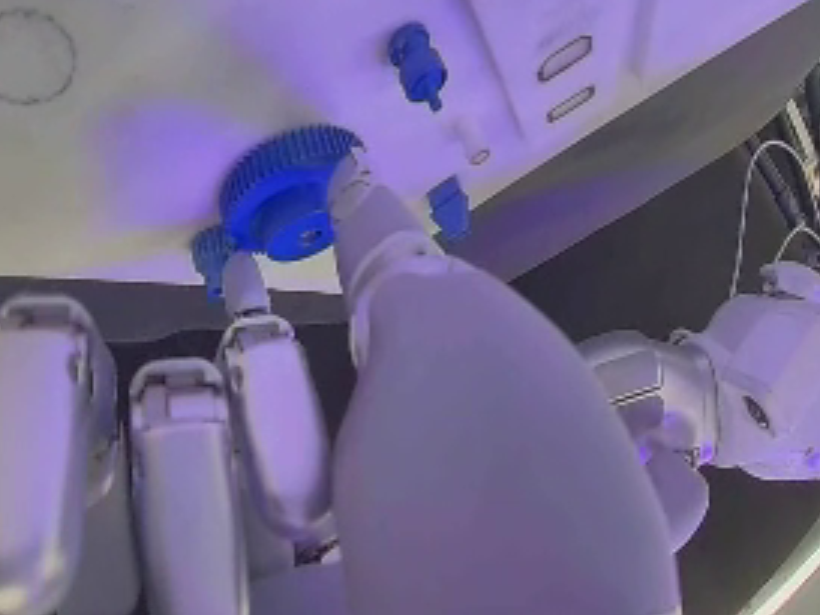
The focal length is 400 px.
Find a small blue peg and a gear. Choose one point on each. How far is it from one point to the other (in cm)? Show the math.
Small blue peg: pixel (422, 64), depth: about 10.7 cm
Gear: pixel (286, 187), depth: about 13.7 cm
Difference across the image: about 4.9 cm
Depth difference = 13.7 - 10.7 = 3.0 cm
Total distance = sqrt(difference across the image^2 + depth difference^2) = sqrt(4.9^2 + 3.0^2) = 5.7 cm
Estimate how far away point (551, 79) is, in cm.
14.2
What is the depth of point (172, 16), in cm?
7.6
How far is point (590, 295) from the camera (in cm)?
61.8
